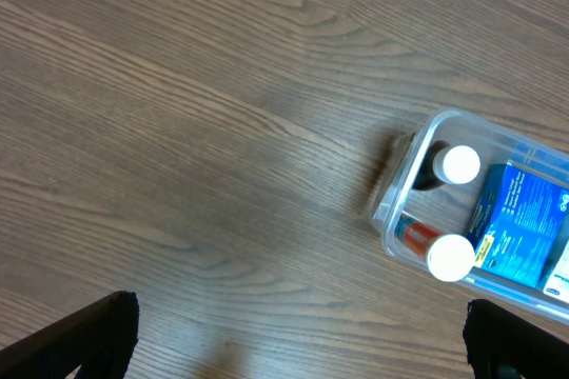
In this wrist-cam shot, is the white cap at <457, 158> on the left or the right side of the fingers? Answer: Right, that's it.
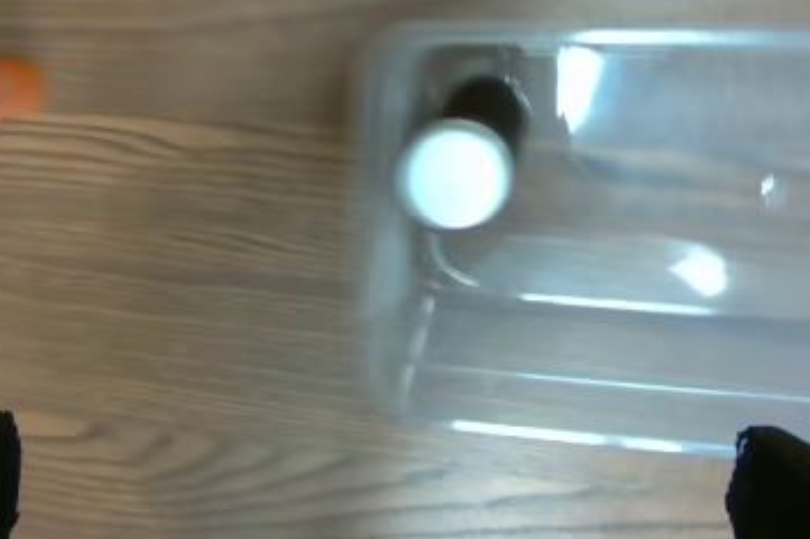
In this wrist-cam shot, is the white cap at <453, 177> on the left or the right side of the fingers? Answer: Right, that's it.
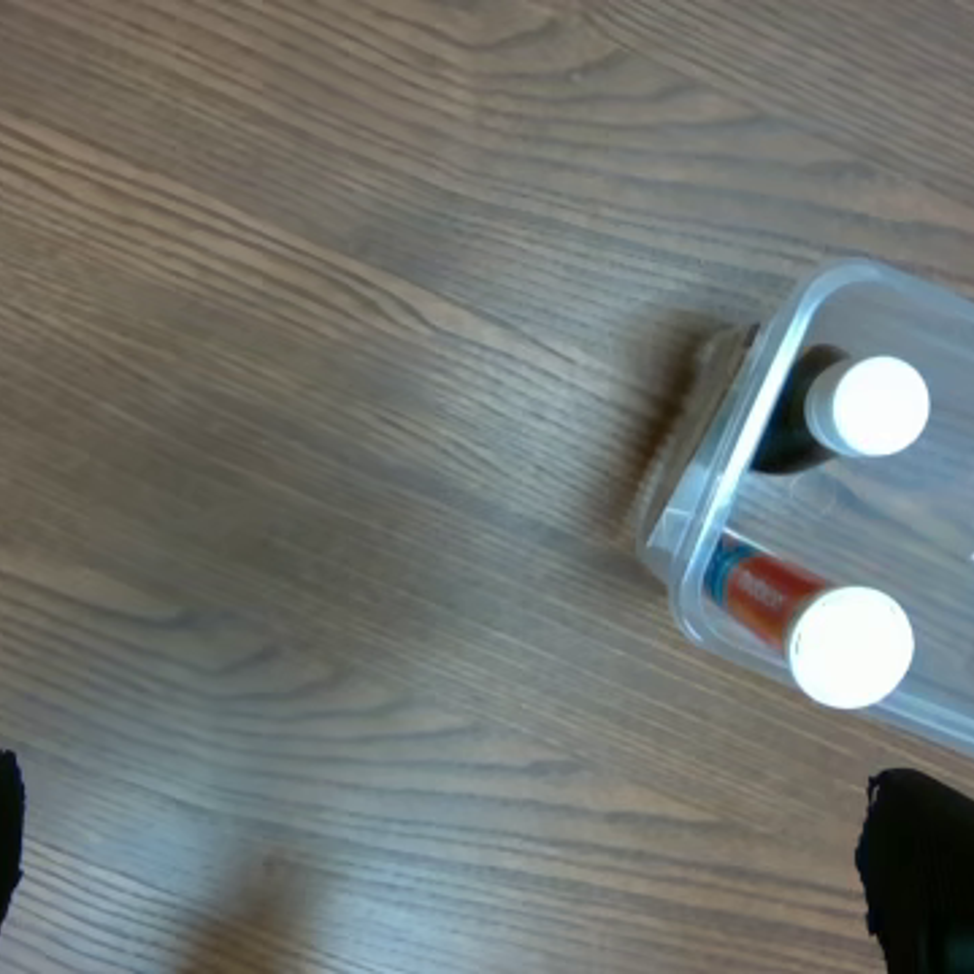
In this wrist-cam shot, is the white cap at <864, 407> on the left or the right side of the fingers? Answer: Right, that's it.
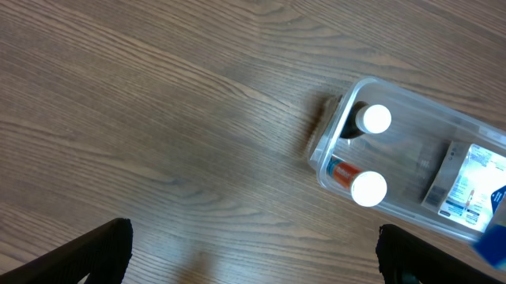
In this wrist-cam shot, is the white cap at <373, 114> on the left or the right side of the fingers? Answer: Right, that's it.
